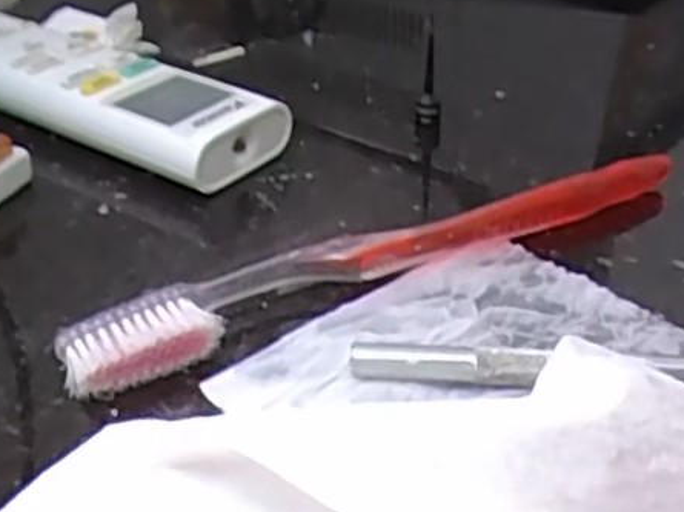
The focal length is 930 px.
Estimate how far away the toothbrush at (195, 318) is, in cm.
25.5
